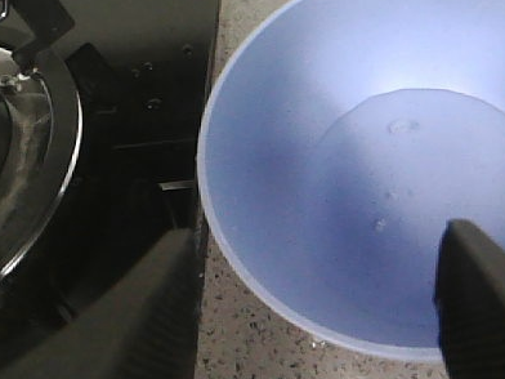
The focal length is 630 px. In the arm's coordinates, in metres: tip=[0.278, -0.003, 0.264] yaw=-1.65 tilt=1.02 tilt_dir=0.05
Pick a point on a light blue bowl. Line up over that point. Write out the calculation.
Light blue bowl: at (421, 93)
Going straight down, the gripper lands at: (377, 364)
Gap right in the image ≈ 0.023 m
Gap up in the image ≈ 0.128 m
Image right, in the arm's axes = (cos(yaw), sin(yaw)) = (cos(-1.65), sin(-1.65)) = (-0.079, -0.997)
Image up, in the arm's axes = (-sin(yaw), cos(yaw)) = (0.997, -0.079)
Move = gap right × image right + gap up × image up = 0.023 × (-0.079, -0.997) + 0.128 × (0.997, -0.079) = (0.126, -0.033) m
New position = tip + move = (0.278, -0.003) + (0.126, -0.033) = (0.404, -0.036) m
Distance to move = √(0.126² + (-0.033)²) = 0.130 m
Lined up to begin with (within 0.02 m)? 0.130 ≥ 0.02, so no
